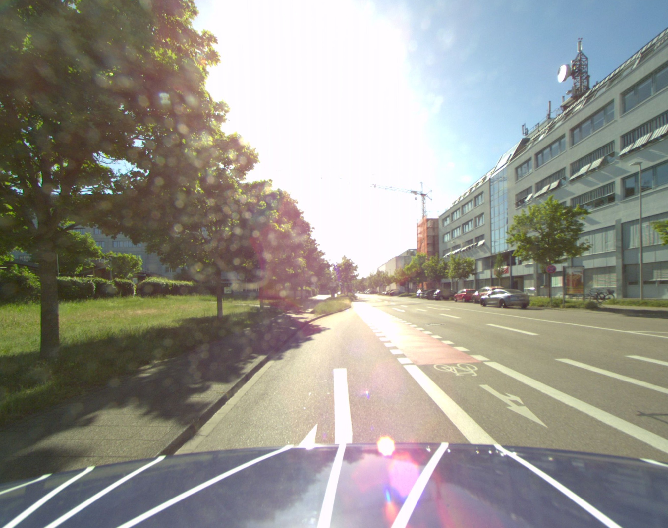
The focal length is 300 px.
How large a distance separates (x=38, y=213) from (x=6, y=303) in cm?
2119

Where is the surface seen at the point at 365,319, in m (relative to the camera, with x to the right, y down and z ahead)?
(1.84, 3.20, 17.12)

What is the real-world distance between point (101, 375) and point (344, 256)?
51060 mm

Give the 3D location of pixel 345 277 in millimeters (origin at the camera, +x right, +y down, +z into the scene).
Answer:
(2148, 2454, 53143)

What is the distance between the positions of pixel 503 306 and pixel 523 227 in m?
6.40

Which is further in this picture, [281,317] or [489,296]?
[489,296]

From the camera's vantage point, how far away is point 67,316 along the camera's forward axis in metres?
17.8

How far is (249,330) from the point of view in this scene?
474 inches

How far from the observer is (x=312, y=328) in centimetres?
1371

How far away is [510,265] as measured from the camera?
4123 centimetres

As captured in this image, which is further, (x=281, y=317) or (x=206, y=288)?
(x=206, y=288)

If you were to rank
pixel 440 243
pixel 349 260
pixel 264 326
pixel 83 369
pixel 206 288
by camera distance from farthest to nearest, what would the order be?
1. pixel 440 243
2. pixel 349 260
3. pixel 206 288
4. pixel 264 326
5. pixel 83 369

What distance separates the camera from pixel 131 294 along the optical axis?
1186 inches

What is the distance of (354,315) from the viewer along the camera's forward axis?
65.0ft

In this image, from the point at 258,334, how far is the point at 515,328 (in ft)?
31.9

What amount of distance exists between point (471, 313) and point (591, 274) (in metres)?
18.7

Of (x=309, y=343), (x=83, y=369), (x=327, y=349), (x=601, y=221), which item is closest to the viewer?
(x=83, y=369)

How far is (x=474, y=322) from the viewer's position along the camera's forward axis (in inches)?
541

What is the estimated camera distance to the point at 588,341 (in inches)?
322

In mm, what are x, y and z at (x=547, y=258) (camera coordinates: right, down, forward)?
(16154, -380, 22424)

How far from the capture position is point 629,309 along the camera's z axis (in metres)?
17.7

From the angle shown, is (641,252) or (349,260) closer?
(641,252)

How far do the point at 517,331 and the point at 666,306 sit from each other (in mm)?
15371
